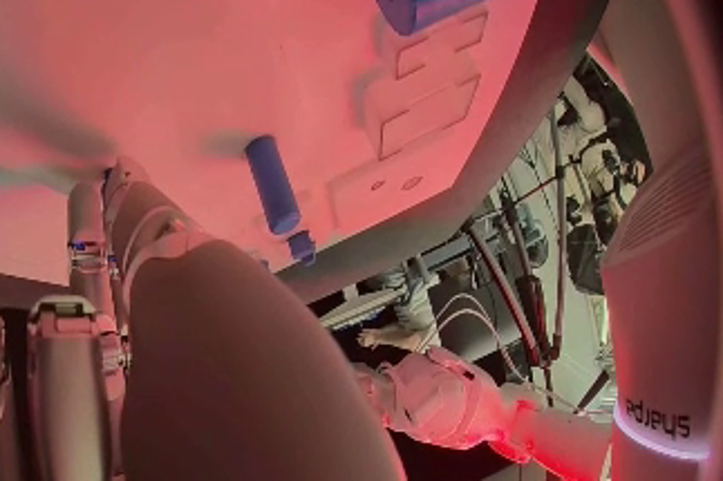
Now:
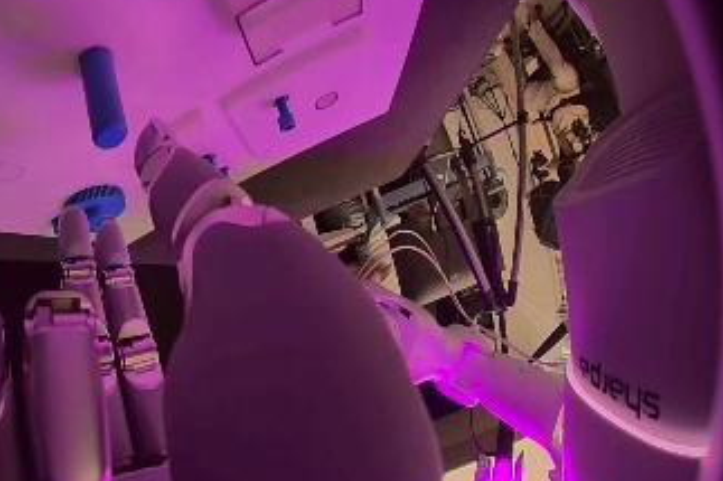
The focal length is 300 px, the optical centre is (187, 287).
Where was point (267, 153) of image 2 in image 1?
[349, 225]
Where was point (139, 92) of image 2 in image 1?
hidden
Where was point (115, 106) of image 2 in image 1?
[287, 196]
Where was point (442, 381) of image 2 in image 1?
[497, 440]
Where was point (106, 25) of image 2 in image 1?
[277, 117]
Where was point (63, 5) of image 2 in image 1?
[243, 90]
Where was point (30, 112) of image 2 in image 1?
[172, 182]
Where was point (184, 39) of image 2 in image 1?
[323, 132]
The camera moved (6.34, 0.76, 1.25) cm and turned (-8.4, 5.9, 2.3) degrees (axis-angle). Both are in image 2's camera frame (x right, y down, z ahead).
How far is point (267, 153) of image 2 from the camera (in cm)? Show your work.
Match in image 1: (349, 225)
Lens distortion: too large to triangulate
Depth ~ 30.1 cm
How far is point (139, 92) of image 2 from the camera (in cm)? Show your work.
Match in image 1: hidden, so can't triangulate
Depth ~ 17.2 cm
